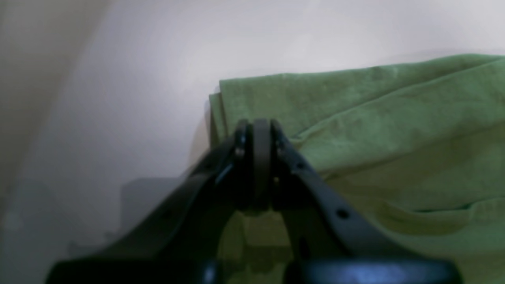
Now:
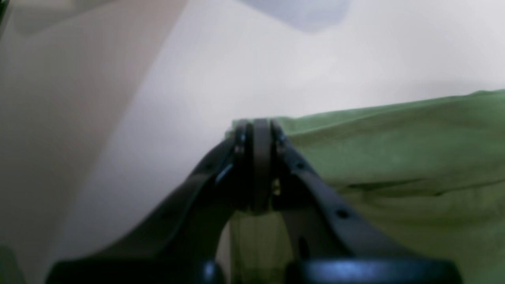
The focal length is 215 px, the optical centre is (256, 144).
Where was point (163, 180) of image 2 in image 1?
[133, 168]
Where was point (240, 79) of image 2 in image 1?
[240, 37]
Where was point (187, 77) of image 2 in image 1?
[167, 28]
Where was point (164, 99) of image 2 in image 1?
[134, 57]
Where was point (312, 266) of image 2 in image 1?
on the gripper
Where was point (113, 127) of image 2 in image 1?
[63, 92]
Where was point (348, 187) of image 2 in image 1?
[375, 192]
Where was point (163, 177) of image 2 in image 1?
[133, 164]
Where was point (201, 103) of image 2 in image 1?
[185, 67]
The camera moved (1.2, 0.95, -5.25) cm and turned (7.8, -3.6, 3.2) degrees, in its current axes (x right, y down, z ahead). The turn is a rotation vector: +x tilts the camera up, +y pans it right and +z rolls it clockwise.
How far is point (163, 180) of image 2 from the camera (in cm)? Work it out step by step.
Match in image 1: (133, 168)
Lens distortion: small
Without the rotation = (133, 168) rotated by (-7.8, 3.6, -3.2) degrees = (150, 203)
Parallax in y = 203 - 180 = 23 px
Pixels from centre = 203 - 144 = 59 px
Depth = (focal length * move down - pixels from centre * move ahead) / parallax = (215 * 0.95 - 59 * (-5.25)) / 23 = (204.25 - (-309.75)) / 23 = 514 / 23 = 22.3 cm
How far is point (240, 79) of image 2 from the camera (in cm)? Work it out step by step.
Match in image 1: (240, 37)
Lens distortion: small
Without the rotation = (240, 37) rotated by (-7.8, 3.6, -3.2) degrees = (249, 72)
Parallax in x = 249 - 240 = 9 px, too small to triangulate
Depth by eye ≈ 23.2 cm
